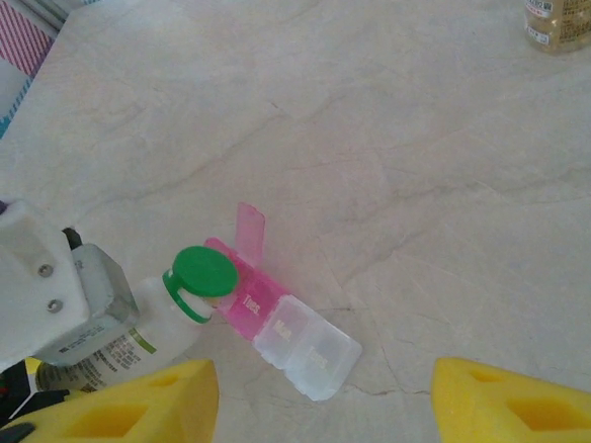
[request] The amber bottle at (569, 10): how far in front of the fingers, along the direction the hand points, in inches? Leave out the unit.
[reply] 7.6
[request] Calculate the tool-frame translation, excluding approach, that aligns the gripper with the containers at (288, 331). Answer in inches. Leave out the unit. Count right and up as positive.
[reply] (-0.8, -3.4)
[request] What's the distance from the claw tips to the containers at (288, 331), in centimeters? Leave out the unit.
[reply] 14.9
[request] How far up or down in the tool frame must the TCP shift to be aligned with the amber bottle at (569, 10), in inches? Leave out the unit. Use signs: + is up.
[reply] 3.4
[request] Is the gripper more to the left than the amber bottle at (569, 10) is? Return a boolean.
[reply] True
